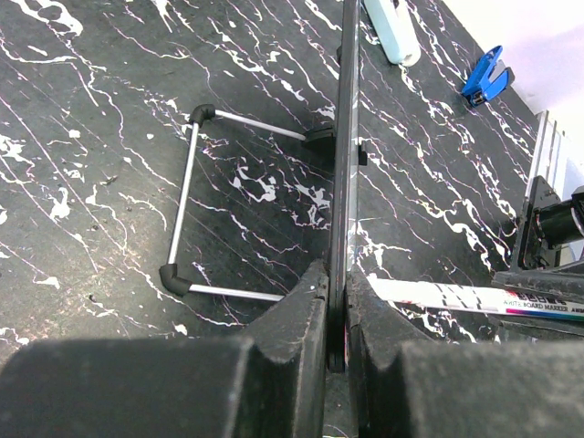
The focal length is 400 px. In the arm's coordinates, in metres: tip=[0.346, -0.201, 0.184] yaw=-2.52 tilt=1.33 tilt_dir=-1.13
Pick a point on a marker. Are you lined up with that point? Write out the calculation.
Marker: at (484, 300)
Where the gripper would land if lowered vertically: (194, 323)
Gap right in the image ≈ 0.057 m
Gap up in the image ≈ -0.009 m, ignoring height (the point only appears above the landing spot because of the viewpoint)
Image right, in the arm's axes = (cos(yaw), sin(yaw)) = (cos(-2.52), sin(-2.52)) = (-0.813, -0.582)
Image up, in the arm's axes = (-sin(yaw), cos(yaw)) = (0.582, -0.813)
Move = gap right × image right + gap up × image up = 0.057 × (-0.813, -0.582) + (-0.009) × (0.582, -0.813) = (-0.052, -0.026) m
Target = tip + move = (0.346, -0.201) + (-0.052, -0.026) = (0.294, -0.227) m
Distance to move = √((-0.052)² + (-0.026)²) = 0.058 m
Lined up (within 0.02 m)? 0.058 ≥ 0.02, so no
